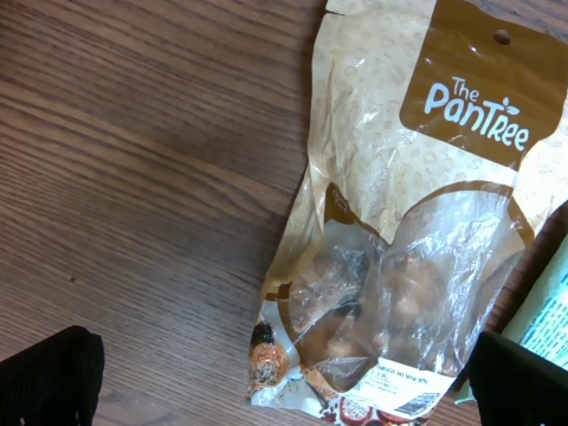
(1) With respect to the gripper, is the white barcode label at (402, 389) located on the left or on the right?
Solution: right
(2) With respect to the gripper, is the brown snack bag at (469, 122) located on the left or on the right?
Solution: right
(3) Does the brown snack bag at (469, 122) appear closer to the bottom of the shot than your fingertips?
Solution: no
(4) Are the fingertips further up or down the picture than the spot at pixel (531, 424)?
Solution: up
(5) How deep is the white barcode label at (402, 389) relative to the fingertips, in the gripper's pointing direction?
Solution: approximately 2.4 in
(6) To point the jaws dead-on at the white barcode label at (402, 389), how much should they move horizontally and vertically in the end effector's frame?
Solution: 2.4 in right, 3.4 in down
